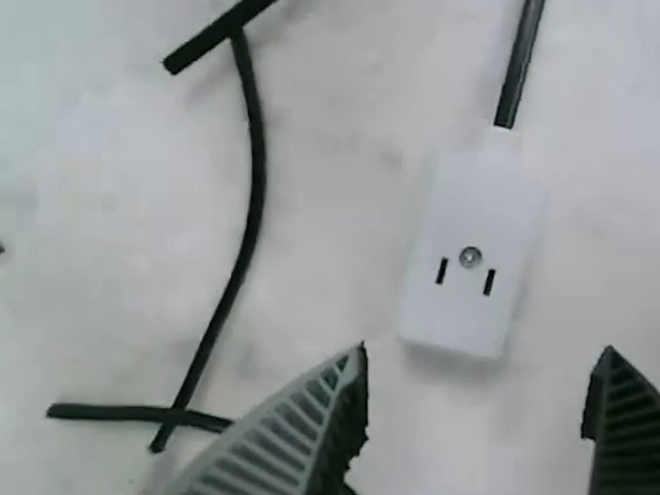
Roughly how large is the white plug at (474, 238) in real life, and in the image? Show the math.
Physical span ≈ 6.3 cm
Endpoints: (445, 348), (504, 131)
Apparent span = sqrt((504 - 445)^2 + (348 - 131)^2) = 225 px
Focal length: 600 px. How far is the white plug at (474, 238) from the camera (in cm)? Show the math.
Distance = focal length * physical span / apparent span = 600 * 6.3 / 225 = 16.8 cm
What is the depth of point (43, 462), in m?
0.195
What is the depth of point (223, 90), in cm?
16.4
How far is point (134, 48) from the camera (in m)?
0.164
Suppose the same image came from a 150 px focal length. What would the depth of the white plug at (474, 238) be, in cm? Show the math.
Distance = focal length * physical span / apparent span = 150 * 6.3 / 225 = 4.2 cm
